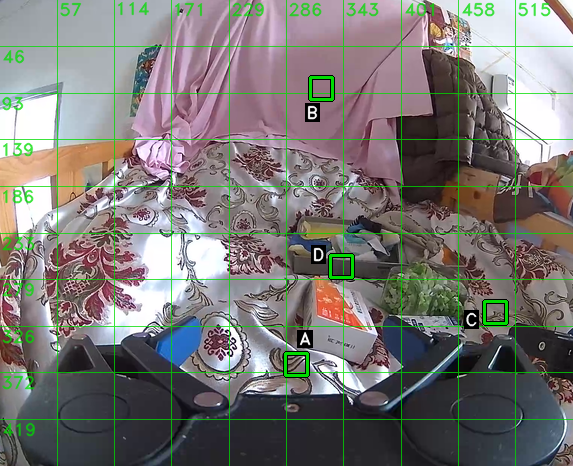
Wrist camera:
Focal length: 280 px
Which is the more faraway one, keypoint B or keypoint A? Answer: Keypoint B.
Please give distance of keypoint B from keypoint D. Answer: 983 mm.
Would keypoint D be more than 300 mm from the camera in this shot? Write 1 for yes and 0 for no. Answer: 1
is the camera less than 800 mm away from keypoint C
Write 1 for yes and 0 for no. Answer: 1
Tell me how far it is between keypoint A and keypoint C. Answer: 404 mm.
